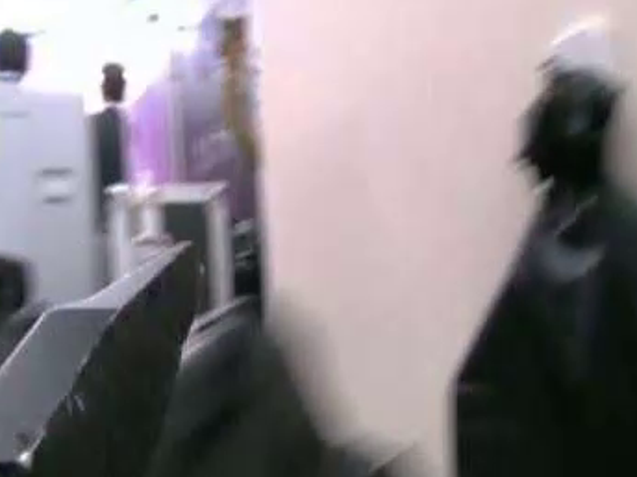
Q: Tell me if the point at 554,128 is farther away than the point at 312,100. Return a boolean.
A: false
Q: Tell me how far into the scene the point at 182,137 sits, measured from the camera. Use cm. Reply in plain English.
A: Approximately 227.7 centimetres.
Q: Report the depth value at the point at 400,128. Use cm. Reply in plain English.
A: The point at 400,128 sits about 65.0 centimetres away.
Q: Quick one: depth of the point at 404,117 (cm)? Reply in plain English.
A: 64.3 centimetres, roughly.
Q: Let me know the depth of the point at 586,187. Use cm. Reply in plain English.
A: 41.8 centimetres.
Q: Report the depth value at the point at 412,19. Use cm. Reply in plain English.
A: Estimated at 63.0 centimetres.
